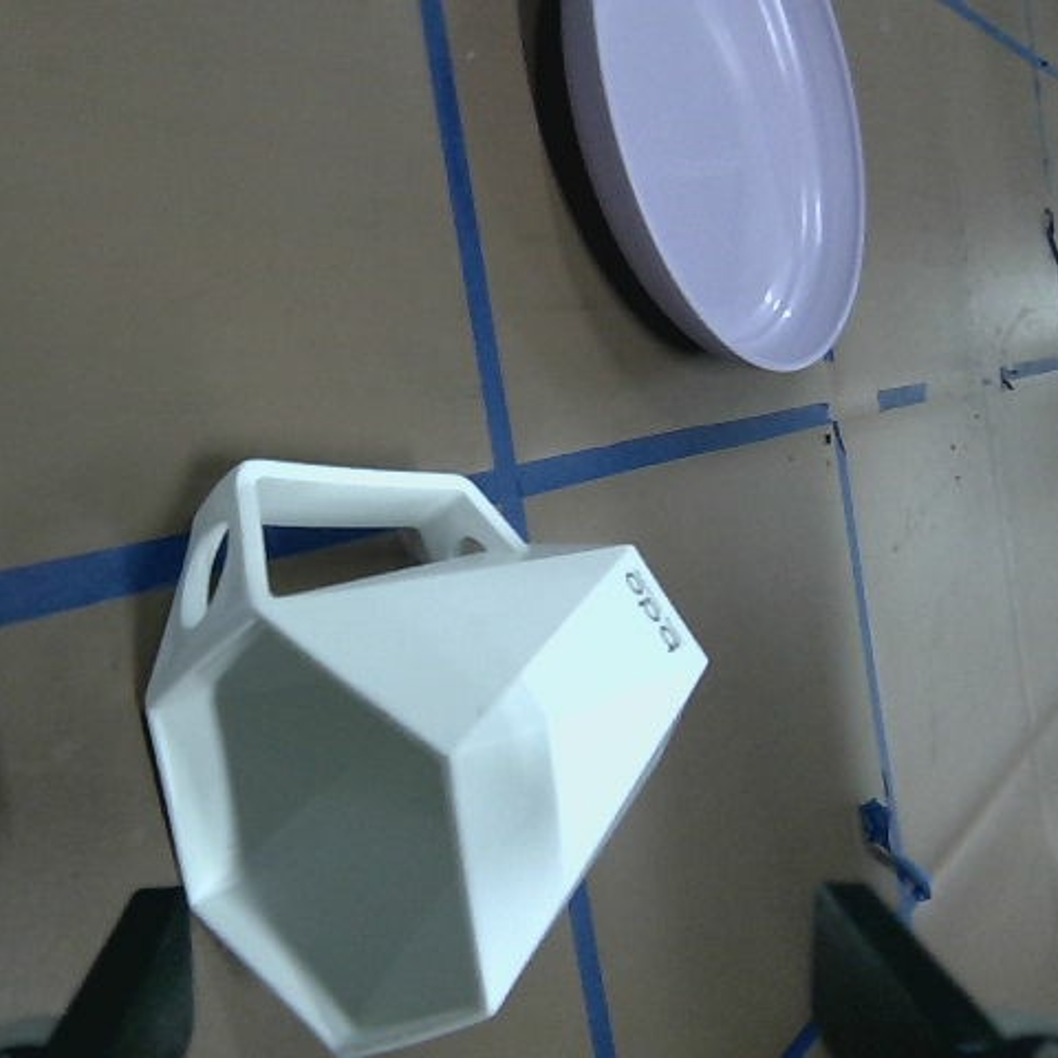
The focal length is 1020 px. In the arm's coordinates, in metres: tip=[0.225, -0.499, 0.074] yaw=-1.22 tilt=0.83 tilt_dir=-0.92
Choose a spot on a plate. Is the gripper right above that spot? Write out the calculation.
Plate: pixel (713, 104)
Going straight down, the gripper lands at: (491, 895)
Gap right in the picture ~ 0.215 m
Gap up in the picture ~ 0.247 m
Picture right, in the arm's axes = (cos(yaw), sin(yaw)) = (cos(-1.22), sin(-1.22)) = (0.344, -0.939)
Picture up, in the arm's axes = (-sin(yaw), cos(yaw)) = (0.939, 0.344)
Move = gap right * picture right + gap up * picture up = 0.215 * (0.344, -0.939) + 0.247 * (0.939, 0.344) = (0.306, -0.117) m
Target = tip + move = (0.225, -0.499) + (0.306, -0.117) = (0.531, -0.616) m
Length of the move = sqrt(0.306**2 + (-0.117)**2) = 0.328 m
Lined up (within 0.02 m)? 0.328 >= 0.02, so no
